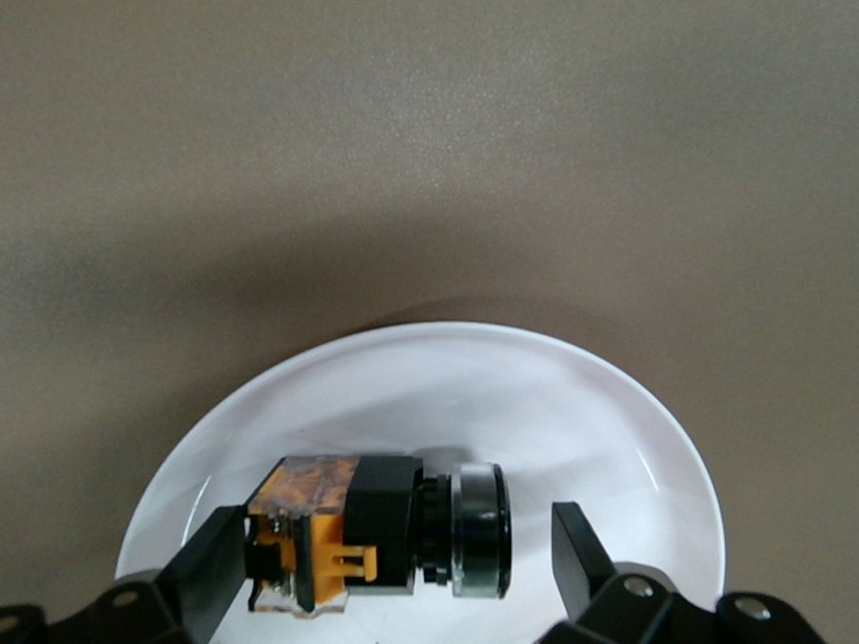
Prompt: Can you tell how far the orange switch at (377, 530) is from the camera? (in cm) Roughly is fine.
Response: Measured from the camera, the orange switch at (377, 530) is 13 centimeters away.

